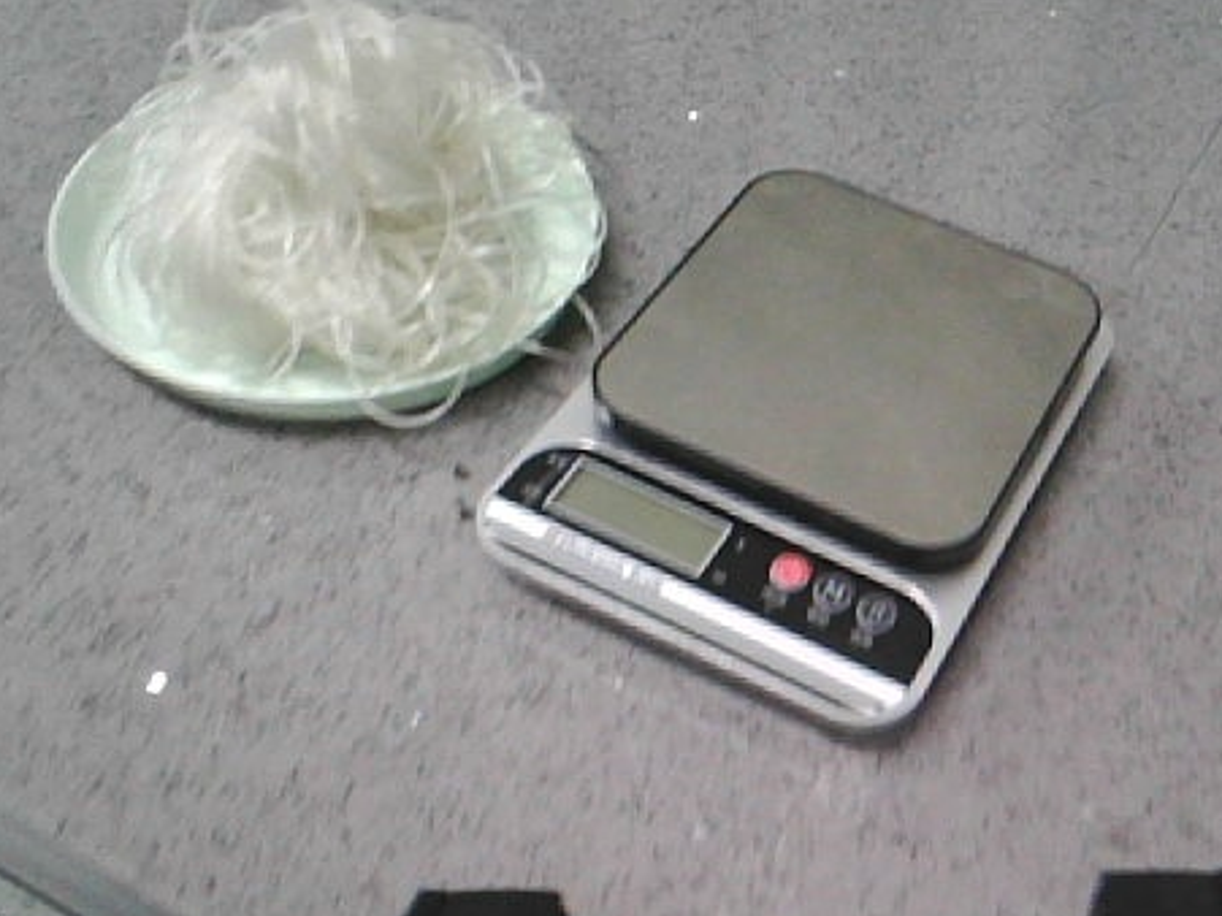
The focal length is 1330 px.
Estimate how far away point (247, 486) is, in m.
0.429
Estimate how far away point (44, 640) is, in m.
0.389
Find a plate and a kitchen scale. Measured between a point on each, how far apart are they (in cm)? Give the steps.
Plate: at (98, 294), depth ≈ 45.0 cm
Kitchen scale: at (787, 481), depth ≈ 40.8 cm
Offset in the image plane ≈ 24.0 cm
Depth offset = 45.0 - 40.8 = 4.2 cm
Distance = √(offset in the image plane² + depth offset²) = √(24.0² + 4.2²) = 24.4 cm
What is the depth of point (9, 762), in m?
0.367
